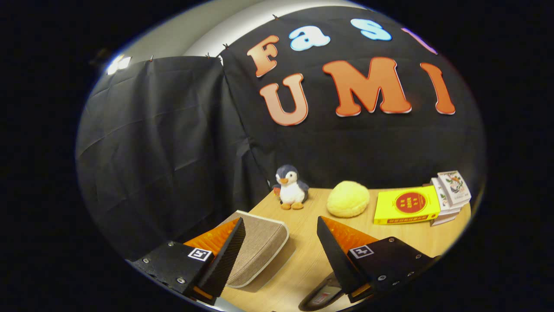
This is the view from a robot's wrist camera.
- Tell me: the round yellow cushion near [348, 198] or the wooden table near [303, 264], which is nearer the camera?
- In the comparison between the round yellow cushion near [348, 198] and the wooden table near [303, 264], the closer to the camera is the wooden table.
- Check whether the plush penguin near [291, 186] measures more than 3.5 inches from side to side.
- yes
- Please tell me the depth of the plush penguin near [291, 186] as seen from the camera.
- The plush penguin near [291, 186] is at a depth of 24.3 inches.
